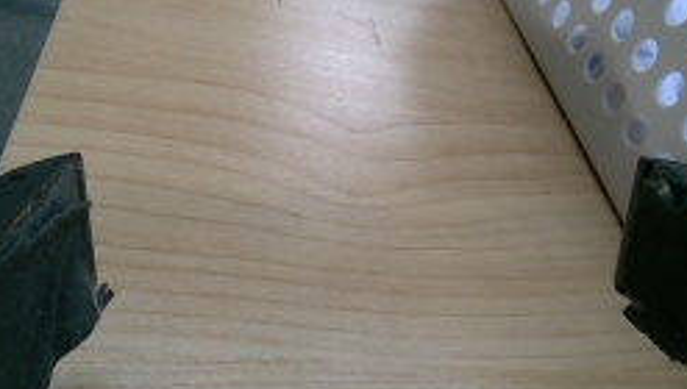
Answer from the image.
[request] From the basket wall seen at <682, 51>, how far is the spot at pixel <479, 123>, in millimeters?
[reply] 58 mm
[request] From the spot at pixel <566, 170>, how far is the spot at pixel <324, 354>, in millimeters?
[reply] 105 mm
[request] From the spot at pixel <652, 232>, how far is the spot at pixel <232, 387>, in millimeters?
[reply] 77 mm
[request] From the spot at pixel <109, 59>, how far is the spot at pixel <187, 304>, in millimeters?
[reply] 82 mm
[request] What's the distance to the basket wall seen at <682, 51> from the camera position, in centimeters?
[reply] 16.0 cm
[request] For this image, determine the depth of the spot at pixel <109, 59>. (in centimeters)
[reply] 16.6 cm
